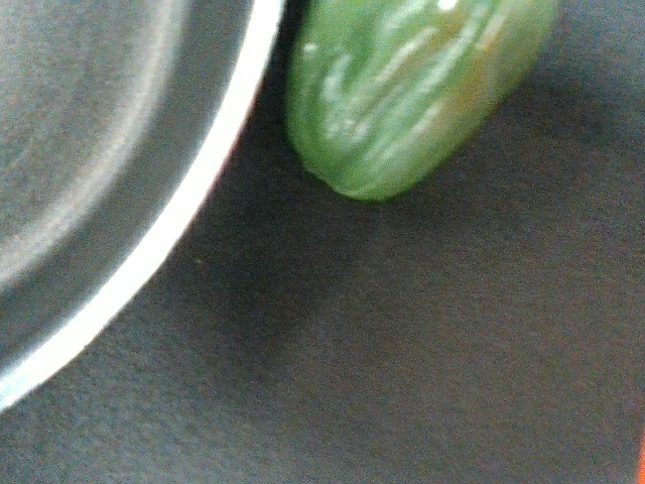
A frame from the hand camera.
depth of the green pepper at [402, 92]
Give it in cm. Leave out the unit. 11.1
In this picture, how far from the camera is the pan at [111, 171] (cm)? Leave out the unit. 14.5
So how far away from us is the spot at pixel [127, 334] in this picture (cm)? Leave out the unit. 15.0
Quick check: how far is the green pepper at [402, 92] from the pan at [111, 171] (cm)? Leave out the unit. 7.3
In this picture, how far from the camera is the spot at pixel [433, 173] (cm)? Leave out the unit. 14.8
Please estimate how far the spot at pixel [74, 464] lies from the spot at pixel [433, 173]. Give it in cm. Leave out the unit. 11.3
